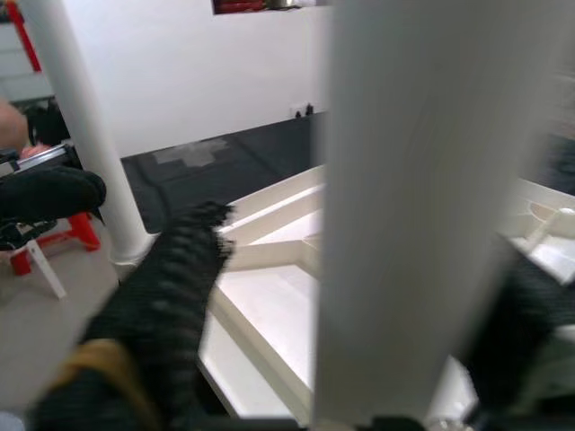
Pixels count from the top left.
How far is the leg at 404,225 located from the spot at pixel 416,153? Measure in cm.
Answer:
About 1.3 cm apart.
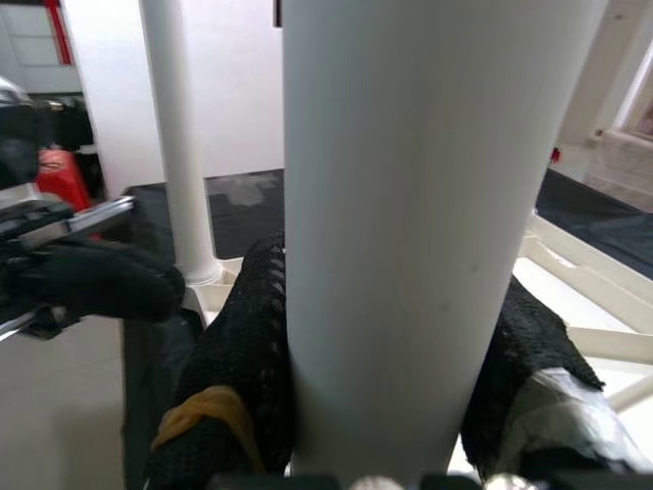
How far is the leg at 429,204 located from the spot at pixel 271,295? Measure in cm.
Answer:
About 2.8 cm apart.
